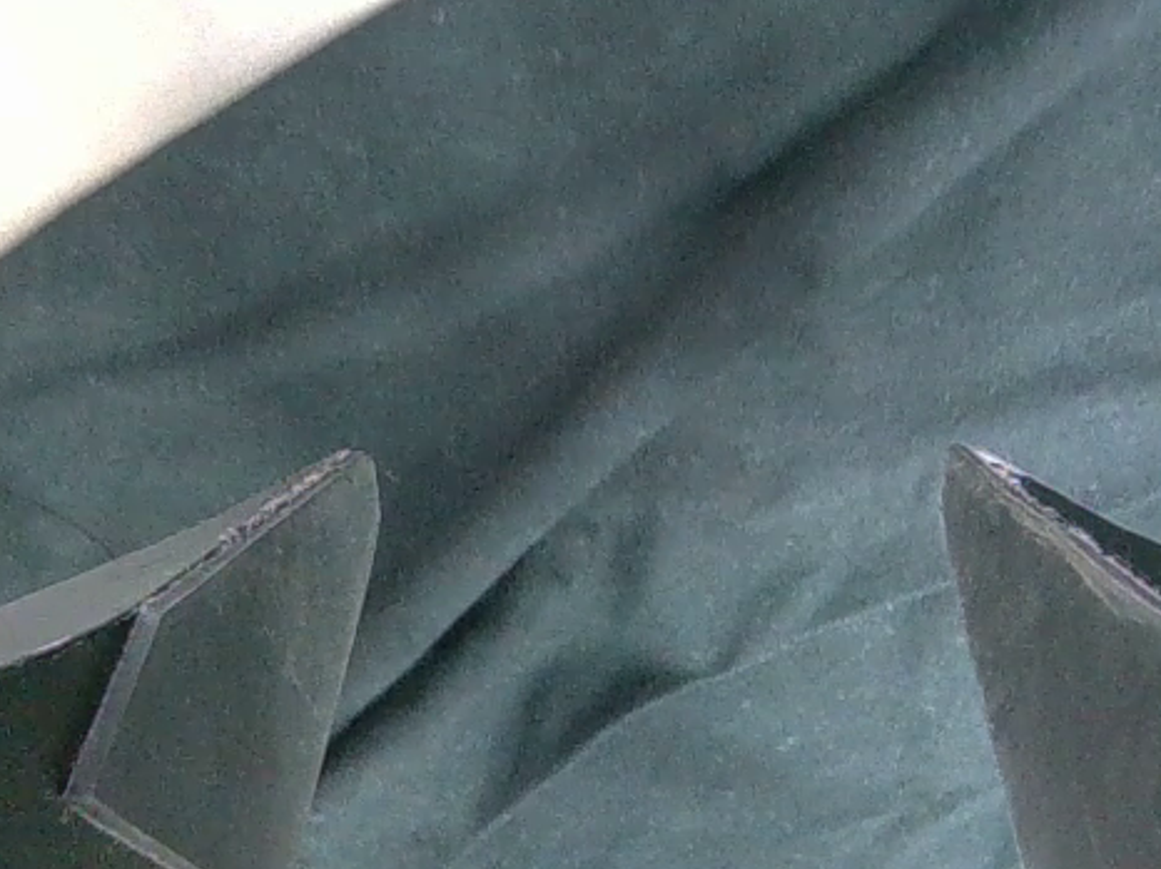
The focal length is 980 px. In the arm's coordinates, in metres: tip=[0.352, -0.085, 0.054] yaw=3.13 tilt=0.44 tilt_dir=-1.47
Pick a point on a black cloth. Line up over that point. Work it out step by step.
Black cloth: at (965, 95)
Spot straight below the gripper: (659, 427)
Gap right in the image ≈ 0.044 m
Gap up in the image ≈ 0.054 m
Image right, in the arm's axes = (cos(yaw), sin(yaw)) = (cos(3.13), sin(3.13)) = (-1.000, 0.012)
Image up, in the arm's axes = (-sin(yaw), cos(yaw)) = (-0.012, -1.000)
Move = gap right × image right + gap up × image up = 0.044 × (-1.000, 0.012) + 0.054 × (-0.012, -1.000) = (-0.045, -0.053) m
Target = tip + move = (0.352, -0.085) + (-0.045, -0.053) = (0.307, -0.138) m
Distance to move = √((-0.045)² + (-0.053)²) = 0.070 m
Lined up to begin with (within 0.02 m)? 0.070 ≥ 0.02, so no
